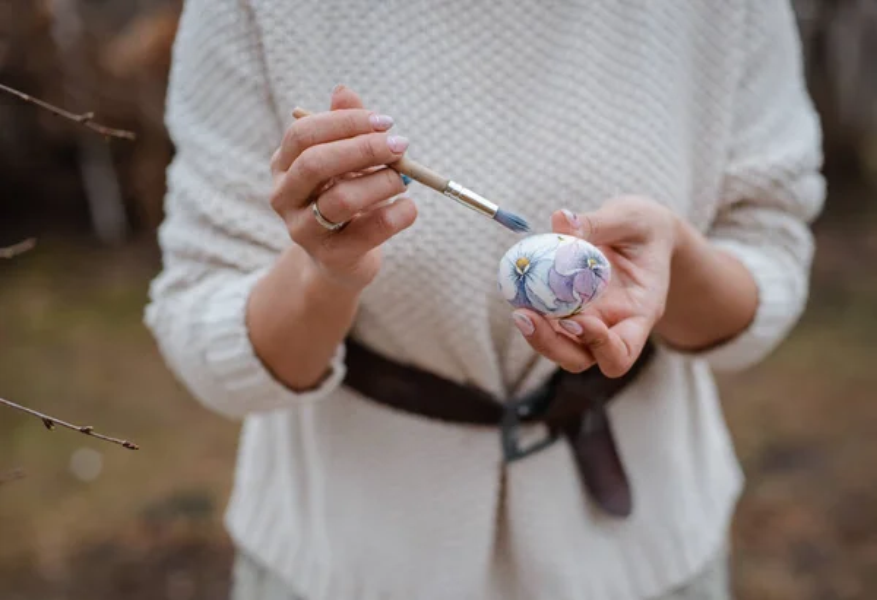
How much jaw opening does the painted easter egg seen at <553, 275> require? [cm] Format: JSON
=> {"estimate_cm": 4.3}
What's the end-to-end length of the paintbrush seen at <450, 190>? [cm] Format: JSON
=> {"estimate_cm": 13.2}
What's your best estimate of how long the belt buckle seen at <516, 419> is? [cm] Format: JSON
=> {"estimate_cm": 5.2}
